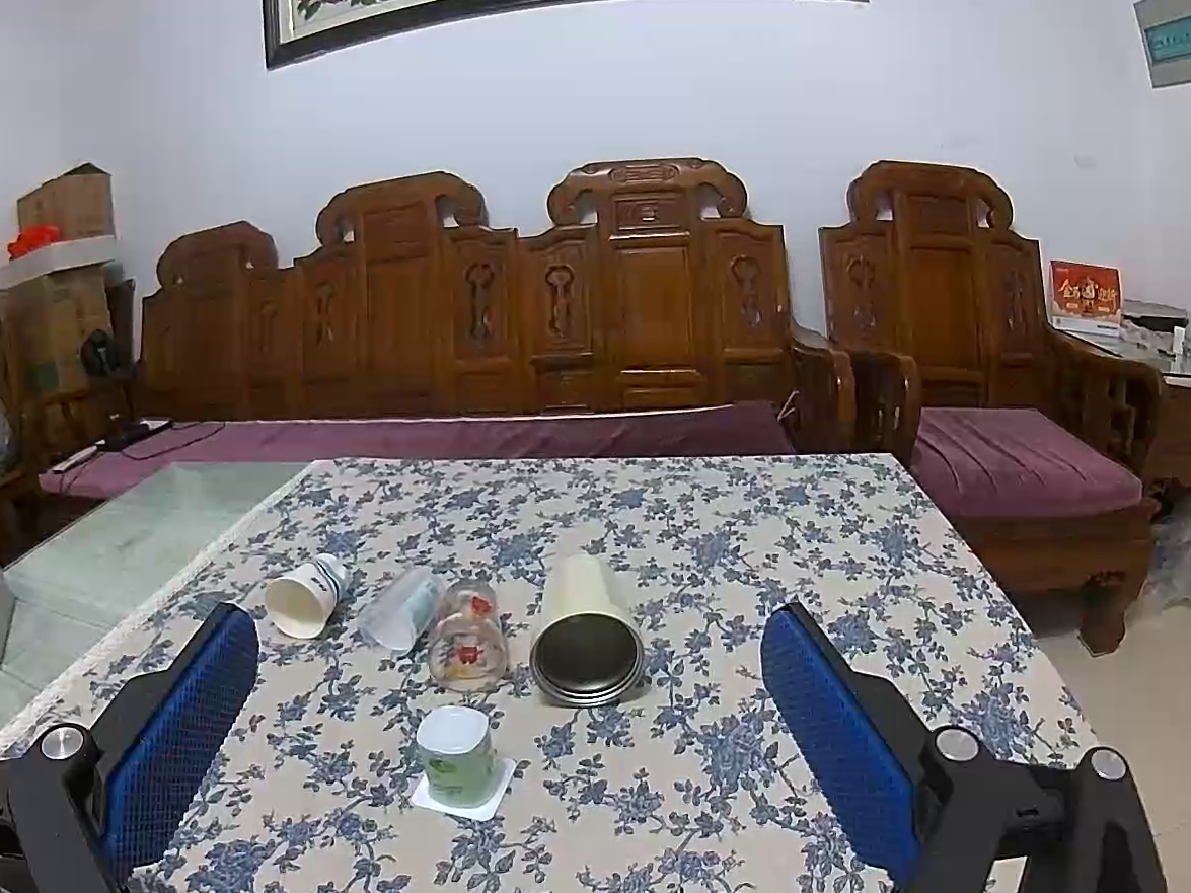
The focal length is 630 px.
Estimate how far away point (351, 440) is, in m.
1.575
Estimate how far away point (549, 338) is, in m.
1.630
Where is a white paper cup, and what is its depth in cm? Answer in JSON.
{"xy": [307, 594], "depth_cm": 58.4}
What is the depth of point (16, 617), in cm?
62.5
